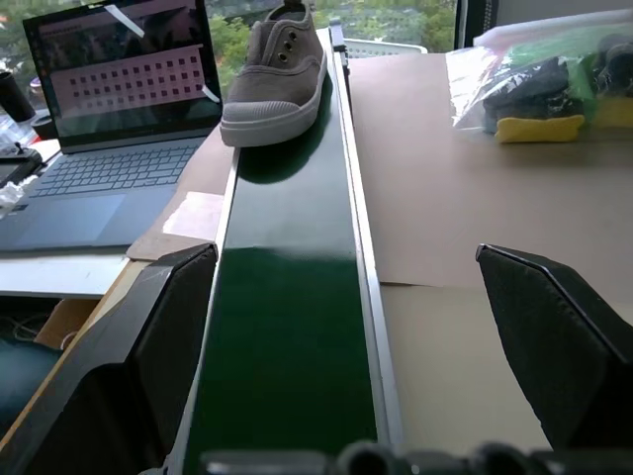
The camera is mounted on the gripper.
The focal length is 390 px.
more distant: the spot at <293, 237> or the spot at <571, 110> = The spot at <571, 110>
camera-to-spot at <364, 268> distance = 203 mm
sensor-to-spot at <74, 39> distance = 635 mm
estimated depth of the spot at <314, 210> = 241 mm
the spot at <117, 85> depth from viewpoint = 636 mm
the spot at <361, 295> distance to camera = 192 mm
